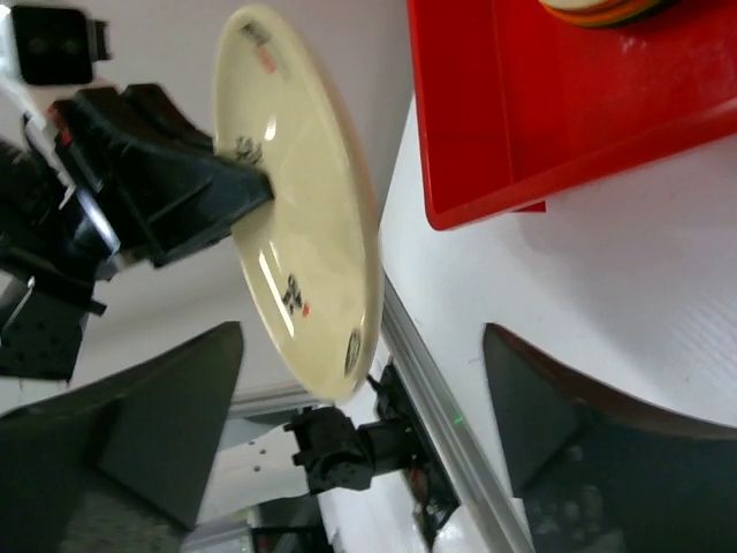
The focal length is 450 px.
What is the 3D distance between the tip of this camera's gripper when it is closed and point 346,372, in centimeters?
2.3

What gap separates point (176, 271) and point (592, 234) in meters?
0.542

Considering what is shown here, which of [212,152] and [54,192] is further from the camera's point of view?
[54,192]

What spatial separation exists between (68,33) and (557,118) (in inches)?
12.20

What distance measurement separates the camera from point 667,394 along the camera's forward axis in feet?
0.855

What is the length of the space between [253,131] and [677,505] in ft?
0.649

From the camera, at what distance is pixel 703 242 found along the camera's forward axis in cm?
23.8

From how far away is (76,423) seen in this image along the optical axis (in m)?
0.068

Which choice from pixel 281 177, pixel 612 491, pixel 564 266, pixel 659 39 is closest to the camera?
pixel 612 491

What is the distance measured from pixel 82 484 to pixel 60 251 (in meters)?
0.267

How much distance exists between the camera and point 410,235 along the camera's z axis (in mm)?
551

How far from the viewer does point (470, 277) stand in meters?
0.441

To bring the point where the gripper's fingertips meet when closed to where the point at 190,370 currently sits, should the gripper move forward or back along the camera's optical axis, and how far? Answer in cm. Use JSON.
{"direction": "back", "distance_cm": 4.1}

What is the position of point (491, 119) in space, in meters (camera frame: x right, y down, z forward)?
(0.091, -0.125, 0.365)

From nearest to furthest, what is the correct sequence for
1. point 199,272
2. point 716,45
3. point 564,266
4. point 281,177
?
point 281,177
point 716,45
point 564,266
point 199,272

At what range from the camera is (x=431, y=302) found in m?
0.515

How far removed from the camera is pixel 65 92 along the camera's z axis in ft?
0.807

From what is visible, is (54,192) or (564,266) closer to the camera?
(54,192)

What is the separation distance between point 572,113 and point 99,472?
0.325 meters

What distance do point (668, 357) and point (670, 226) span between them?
76mm

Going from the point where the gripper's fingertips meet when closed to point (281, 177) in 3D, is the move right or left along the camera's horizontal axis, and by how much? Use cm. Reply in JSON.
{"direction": "left", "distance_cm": 3.7}

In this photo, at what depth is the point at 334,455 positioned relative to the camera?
48.1 cm

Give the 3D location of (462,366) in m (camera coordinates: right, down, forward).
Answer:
(0.086, 0.096, 0.462)

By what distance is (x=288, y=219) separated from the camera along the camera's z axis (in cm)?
20.8

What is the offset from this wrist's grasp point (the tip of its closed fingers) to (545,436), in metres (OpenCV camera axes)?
(0.040, 0.014, -0.056)

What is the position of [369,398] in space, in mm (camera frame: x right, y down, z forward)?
(-15, 194, 703)

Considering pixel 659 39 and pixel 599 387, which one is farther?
pixel 659 39
